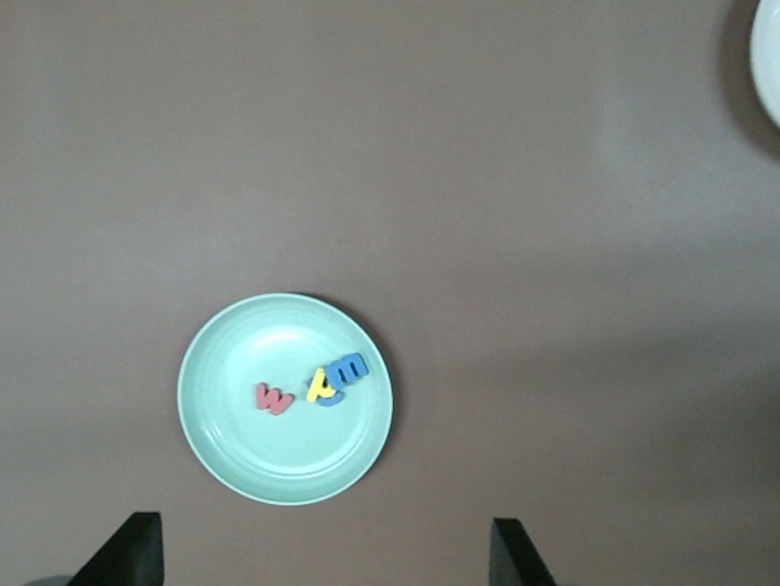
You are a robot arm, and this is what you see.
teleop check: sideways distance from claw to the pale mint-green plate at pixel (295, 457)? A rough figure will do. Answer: Left: 6 cm.
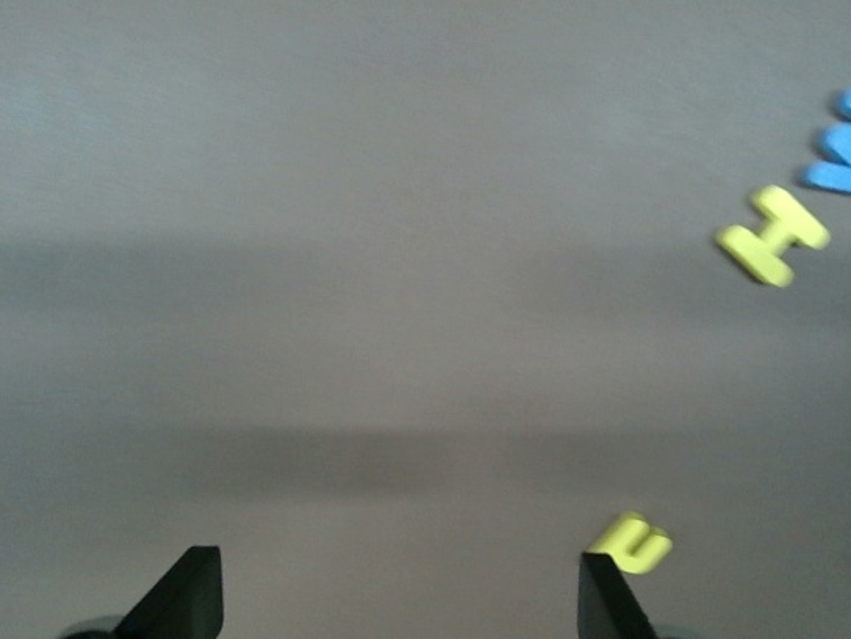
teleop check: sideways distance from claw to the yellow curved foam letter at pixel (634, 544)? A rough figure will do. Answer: Right: 10 cm.
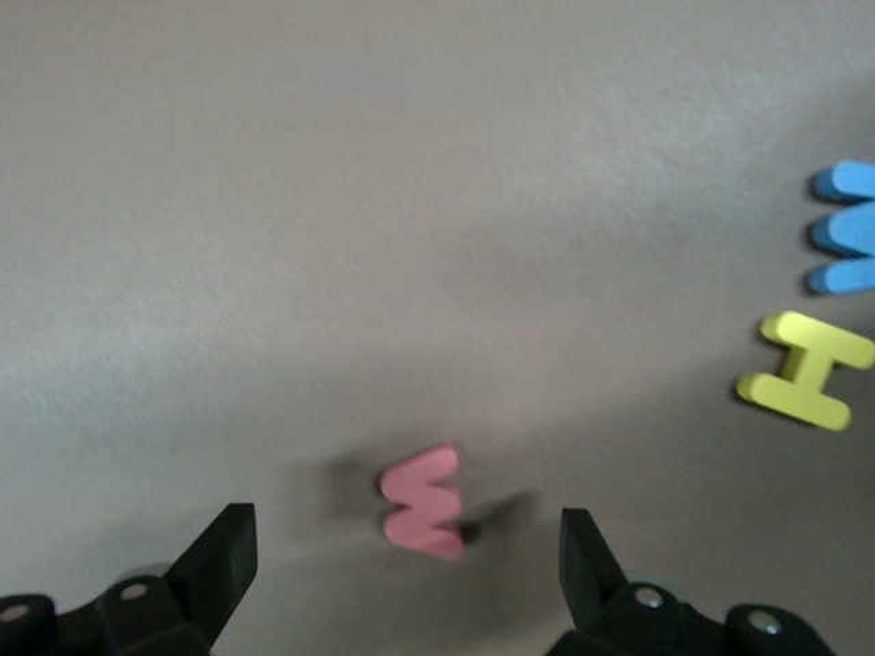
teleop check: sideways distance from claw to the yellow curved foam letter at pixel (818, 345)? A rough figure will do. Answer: Right: 12 cm.
